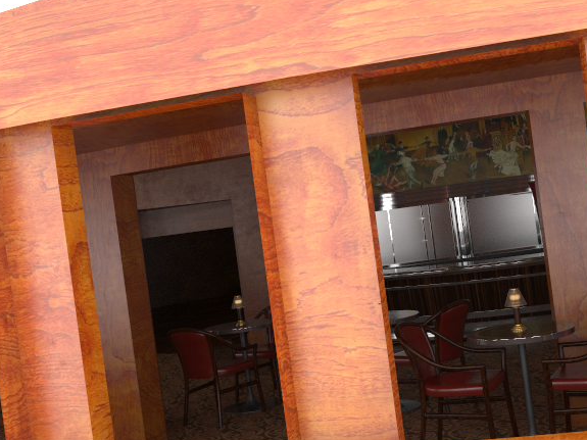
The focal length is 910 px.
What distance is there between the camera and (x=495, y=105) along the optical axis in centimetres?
579

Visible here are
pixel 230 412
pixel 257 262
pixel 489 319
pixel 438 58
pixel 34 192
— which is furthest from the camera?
pixel 257 262

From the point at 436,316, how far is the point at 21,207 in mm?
3359

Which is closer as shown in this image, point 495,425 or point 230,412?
point 495,425

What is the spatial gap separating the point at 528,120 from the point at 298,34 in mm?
2985

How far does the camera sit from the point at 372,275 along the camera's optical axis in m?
3.52

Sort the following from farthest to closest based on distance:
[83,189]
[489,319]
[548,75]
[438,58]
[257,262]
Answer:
[257,262]
[489,319]
[83,189]
[548,75]
[438,58]

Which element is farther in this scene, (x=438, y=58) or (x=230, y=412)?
(x=230, y=412)

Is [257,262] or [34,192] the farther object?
[257,262]

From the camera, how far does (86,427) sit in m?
3.92

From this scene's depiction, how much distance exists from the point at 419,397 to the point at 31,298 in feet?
13.4

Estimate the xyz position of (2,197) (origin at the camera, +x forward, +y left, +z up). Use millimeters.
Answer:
(4009, 1273, 98)

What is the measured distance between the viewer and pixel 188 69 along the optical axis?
11.4ft

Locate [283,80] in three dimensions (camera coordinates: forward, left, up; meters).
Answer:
(3.59, 0.04, 0.55)

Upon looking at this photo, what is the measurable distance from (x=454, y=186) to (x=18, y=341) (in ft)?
38.9

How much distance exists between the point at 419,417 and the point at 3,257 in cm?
363

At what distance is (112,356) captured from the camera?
6.82 metres

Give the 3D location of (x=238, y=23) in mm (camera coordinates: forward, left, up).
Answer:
(3400, 205, 733)

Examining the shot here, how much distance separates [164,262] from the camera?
90.3ft

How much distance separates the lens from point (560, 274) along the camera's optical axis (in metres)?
5.74

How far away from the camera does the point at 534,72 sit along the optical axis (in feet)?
18.1

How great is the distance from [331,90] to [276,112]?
239mm

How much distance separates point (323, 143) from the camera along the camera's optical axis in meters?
3.55
